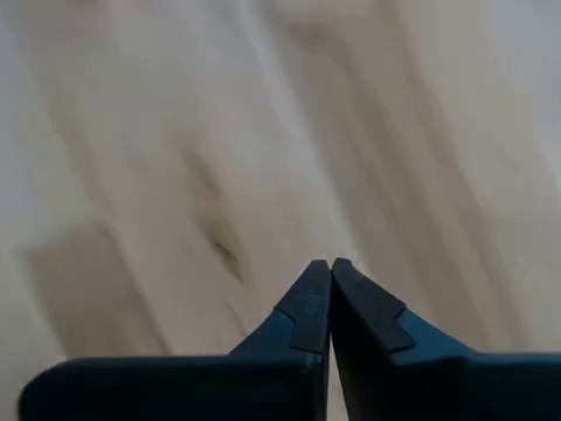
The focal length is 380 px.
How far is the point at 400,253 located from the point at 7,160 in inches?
6.66

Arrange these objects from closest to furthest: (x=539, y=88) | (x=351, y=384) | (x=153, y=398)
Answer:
(x=153, y=398) → (x=351, y=384) → (x=539, y=88)

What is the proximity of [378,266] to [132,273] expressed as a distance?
4.03 inches

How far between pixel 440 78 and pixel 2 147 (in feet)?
0.609

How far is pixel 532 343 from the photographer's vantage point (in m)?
0.152

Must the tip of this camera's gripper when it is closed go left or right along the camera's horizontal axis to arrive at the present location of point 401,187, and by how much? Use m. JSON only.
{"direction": "right", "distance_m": 0.035}

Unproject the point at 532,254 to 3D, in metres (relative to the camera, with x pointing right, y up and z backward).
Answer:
(0.105, -0.018, -0.153)

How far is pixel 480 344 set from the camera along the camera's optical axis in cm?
15.3

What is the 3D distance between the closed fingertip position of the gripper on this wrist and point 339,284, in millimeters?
24

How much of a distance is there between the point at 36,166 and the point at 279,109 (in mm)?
105

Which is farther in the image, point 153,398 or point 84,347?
point 84,347

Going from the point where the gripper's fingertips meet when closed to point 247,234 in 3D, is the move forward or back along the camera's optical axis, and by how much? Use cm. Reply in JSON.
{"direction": "forward", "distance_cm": 5.0}

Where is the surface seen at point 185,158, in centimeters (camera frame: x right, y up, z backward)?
(-3.9, 2.2, -16.0)

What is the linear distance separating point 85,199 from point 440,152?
0.489ft

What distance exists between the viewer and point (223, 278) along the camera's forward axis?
15.9 cm

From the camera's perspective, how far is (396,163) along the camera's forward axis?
155mm

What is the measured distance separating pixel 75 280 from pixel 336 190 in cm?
11.5

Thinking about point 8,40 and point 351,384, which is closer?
point 351,384

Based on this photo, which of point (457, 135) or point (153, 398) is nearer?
point (153, 398)

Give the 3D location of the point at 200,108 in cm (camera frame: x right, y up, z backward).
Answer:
(-3.3, 4.3, -15.9)

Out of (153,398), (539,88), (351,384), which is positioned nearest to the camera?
(153,398)

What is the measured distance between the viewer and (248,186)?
15.8 centimetres

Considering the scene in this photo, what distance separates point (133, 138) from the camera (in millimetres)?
161

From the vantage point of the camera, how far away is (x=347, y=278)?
88 mm

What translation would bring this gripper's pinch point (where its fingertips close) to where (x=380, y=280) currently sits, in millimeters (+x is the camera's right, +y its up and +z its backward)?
(26, -10, -47)

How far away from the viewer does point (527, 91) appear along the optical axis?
153 millimetres

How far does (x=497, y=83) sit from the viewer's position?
0.154 m
